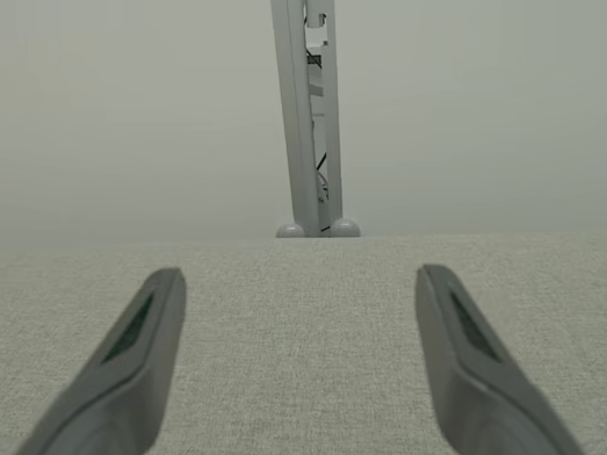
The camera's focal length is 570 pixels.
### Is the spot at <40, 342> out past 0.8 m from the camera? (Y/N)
N

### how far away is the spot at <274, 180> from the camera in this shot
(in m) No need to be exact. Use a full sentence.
The scene depth at the spot at <274, 180> is 0.75 m.

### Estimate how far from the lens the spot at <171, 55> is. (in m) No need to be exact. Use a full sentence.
Judging by eye, the spot at <171, 55> is 0.69 m from the camera.

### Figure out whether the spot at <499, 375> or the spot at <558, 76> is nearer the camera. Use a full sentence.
Between the spot at <499, 375> and the spot at <558, 76>, the nearer to the camera turns out to be the spot at <499, 375>.

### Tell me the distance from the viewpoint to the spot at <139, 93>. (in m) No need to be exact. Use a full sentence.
The spot at <139, 93> appears at a camera distance of 0.71 m.

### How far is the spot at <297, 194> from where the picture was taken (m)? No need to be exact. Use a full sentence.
Looking through the camera, the spot at <297, 194> is about 0.77 m away.

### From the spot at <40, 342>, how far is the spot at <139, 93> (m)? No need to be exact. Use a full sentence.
The straight-line distance between the spot at <40, 342> and the spot at <139, 93> is 0.44 m.

